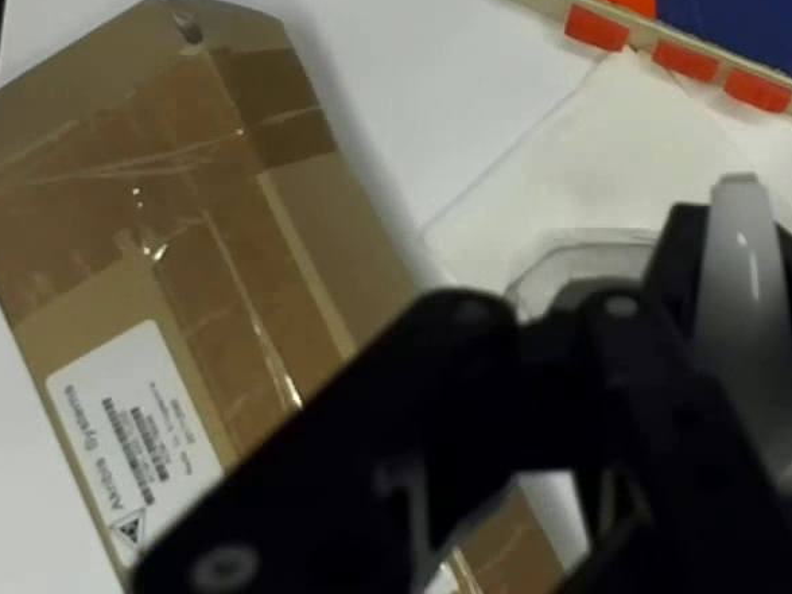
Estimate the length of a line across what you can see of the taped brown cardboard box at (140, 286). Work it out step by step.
Actual span: about 13.8 cm
Edges: (20, 347), (354, 179)
Apparent span = sqrt((354 - 20)^2 + (347 - 179)^2) = 374 px
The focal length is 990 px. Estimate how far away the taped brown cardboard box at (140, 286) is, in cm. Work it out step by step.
Depth = focal length * actual span / apparent span = 990 * 13.8 / 374 = 36.5 cm
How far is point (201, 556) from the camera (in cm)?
8.5
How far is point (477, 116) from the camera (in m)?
0.423
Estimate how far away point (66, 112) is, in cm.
37.7
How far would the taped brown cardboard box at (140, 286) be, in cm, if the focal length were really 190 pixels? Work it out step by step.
Depth = focal length * actual span / apparent span = 190 * 13.8 / 374 = 7.0 cm
